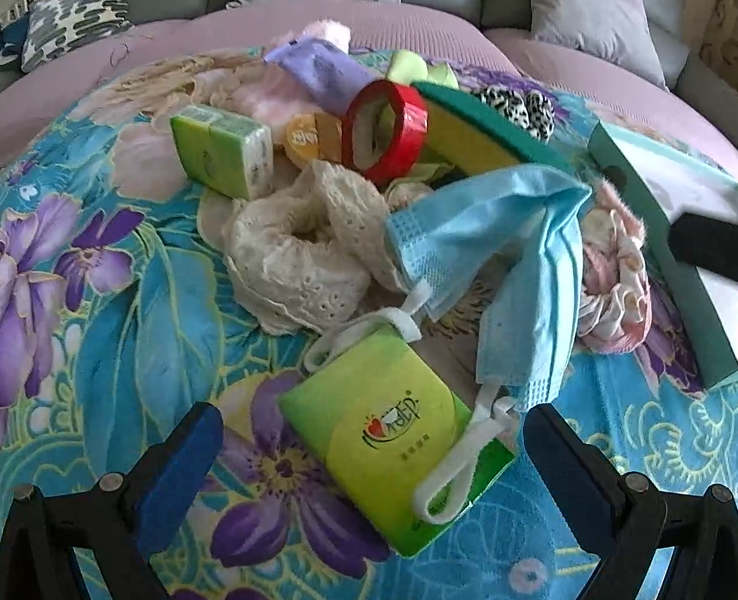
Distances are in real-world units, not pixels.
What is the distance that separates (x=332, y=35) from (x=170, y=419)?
29.4 centimetres

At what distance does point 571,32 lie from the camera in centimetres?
55.1

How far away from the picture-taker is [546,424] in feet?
0.293

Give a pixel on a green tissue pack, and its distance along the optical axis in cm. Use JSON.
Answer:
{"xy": [390, 434], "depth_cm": 10.0}

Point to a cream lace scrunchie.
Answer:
(291, 253)

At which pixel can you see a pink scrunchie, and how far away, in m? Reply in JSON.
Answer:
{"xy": [614, 276], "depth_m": 0.145}

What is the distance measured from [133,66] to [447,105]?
568 millimetres

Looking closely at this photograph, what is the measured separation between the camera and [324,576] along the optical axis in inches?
3.55

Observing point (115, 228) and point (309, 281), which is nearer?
point (309, 281)

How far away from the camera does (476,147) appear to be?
6.27 inches

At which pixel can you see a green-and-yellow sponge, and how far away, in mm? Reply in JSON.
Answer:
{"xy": [472, 131], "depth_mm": 158}

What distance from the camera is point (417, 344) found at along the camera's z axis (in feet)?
0.466

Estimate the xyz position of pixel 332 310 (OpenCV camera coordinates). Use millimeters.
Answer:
(-14, 4, 135)

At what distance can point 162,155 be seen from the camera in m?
0.205

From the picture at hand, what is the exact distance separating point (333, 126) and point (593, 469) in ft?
0.673

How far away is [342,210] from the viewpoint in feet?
0.442

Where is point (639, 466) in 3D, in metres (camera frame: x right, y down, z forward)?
(0.120, 0.073, 0.112)

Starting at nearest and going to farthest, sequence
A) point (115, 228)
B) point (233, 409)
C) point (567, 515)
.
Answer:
1. point (567, 515)
2. point (233, 409)
3. point (115, 228)

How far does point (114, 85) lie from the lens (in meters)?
0.293

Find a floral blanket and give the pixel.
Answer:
(52, 323)

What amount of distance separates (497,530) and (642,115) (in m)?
0.633

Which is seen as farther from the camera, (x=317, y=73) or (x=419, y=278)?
(x=317, y=73)
